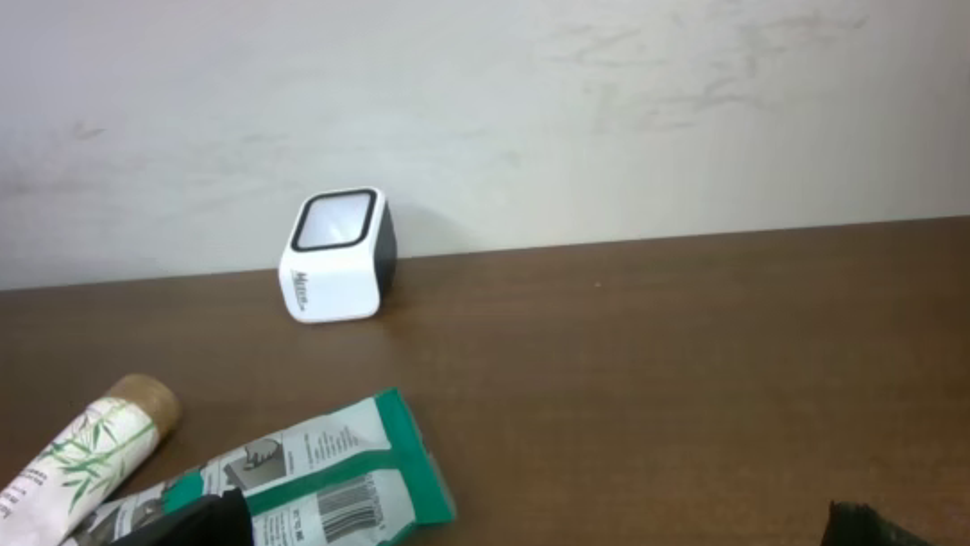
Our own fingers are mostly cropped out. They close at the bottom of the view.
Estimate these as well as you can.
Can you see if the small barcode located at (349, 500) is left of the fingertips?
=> Yep.
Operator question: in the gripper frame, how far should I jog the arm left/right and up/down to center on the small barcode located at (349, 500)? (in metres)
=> 0.09 m to the left; 0.15 m down.
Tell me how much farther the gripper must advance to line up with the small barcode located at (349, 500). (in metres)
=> 0.17 m.
